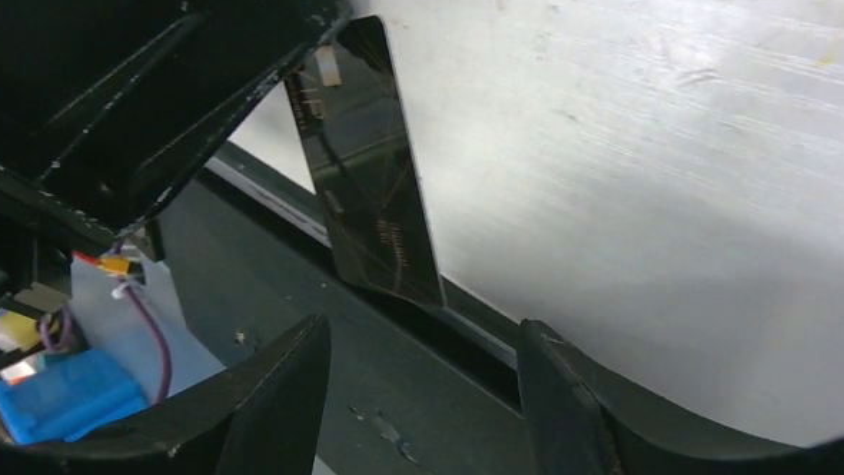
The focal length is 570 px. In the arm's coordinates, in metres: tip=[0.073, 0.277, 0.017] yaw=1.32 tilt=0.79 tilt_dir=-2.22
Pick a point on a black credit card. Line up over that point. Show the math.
Black credit card: pixel (364, 159)
Where the gripper would land: (471, 294)
Offset right in the picture ≈ -0.042 m
Offset up in the picture ≈ 0.028 m
Picture right, in the arm's axes = (cos(yaw), sin(yaw)) = (cos(1.32), sin(1.32)) = (0.248, 0.969)
Picture up, in the arm's axes = (-sin(yaw), cos(yaw)) = (-0.969, 0.248)
Move = offset right × picture right + offset up × picture up = -0.042 × (0.248, 0.969) + 0.028 × (-0.969, 0.248) = (-0.038, -0.034) m
Target = tip + move = (0.073, 0.277) + (-0.038, -0.034) = (0.035, 0.243) m
Distance to move = √((-0.038)² + (-0.034)²) = 0.051 m
Already lined up (within 0.02 m)? 0.051 ≥ 0.02, so no
